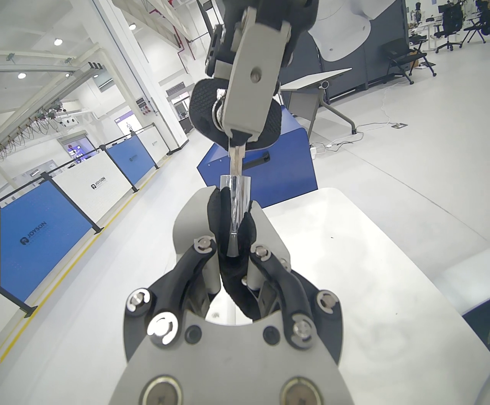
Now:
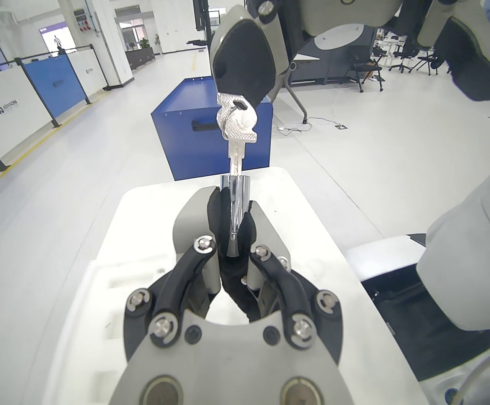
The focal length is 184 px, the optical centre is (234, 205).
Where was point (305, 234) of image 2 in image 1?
[374, 260]
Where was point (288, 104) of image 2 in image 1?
[331, 120]
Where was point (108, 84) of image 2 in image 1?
[169, 150]
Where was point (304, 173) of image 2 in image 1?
[367, 186]
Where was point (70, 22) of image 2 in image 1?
[135, 110]
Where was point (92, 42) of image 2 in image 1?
[153, 121]
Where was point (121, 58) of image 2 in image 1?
[177, 126]
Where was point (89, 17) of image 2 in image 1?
[147, 102]
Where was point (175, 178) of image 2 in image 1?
hidden
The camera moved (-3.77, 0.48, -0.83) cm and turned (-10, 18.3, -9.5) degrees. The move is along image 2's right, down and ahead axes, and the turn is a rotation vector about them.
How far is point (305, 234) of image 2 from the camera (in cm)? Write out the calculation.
Match in image 1: (374, 260)
Lens distortion: too large to triangulate
Depth by eye ≈ 47.0 cm
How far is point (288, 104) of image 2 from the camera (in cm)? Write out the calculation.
Match in image 1: (331, 120)
Lens distortion: small
With the camera's turn undone = (331, 120) rotated by (10, -18.3, 9.5) degrees = (284, 103)
Disparity in x = 284 − 288 = -4 px, too small to triangulate
Depth by eye ≈ 300.4 cm
